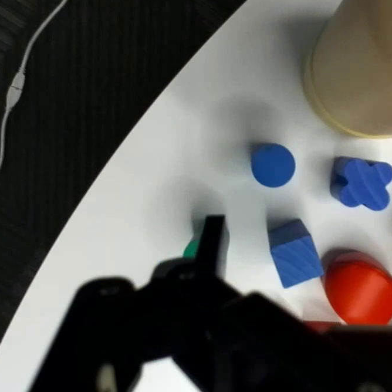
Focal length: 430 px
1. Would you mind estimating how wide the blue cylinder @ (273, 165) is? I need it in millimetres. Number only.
29
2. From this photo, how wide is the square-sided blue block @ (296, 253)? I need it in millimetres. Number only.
29
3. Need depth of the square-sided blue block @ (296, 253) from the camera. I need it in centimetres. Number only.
29.0
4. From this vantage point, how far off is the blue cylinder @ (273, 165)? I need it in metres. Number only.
0.282
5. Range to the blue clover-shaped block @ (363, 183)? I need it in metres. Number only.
0.306
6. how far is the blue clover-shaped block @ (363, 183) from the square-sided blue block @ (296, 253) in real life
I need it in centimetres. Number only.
7.0
